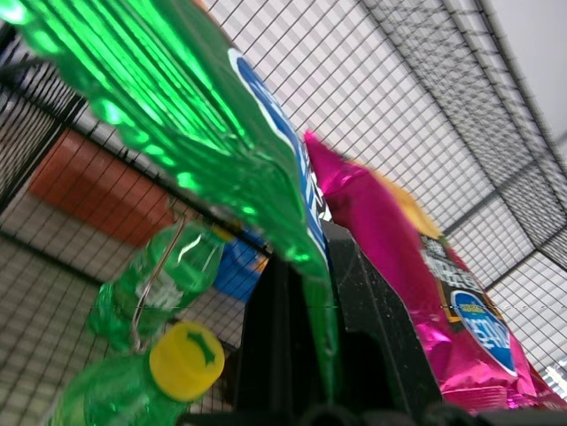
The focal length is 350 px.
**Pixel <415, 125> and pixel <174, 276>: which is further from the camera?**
pixel <415, 125>

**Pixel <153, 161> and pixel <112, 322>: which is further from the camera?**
pixel <112, 322>

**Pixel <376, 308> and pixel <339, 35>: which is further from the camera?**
pixel <339, 35>

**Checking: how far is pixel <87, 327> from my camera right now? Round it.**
around 31 cm

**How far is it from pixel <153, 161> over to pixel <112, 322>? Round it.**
around 27 cm

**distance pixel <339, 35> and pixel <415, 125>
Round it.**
around 22 cm

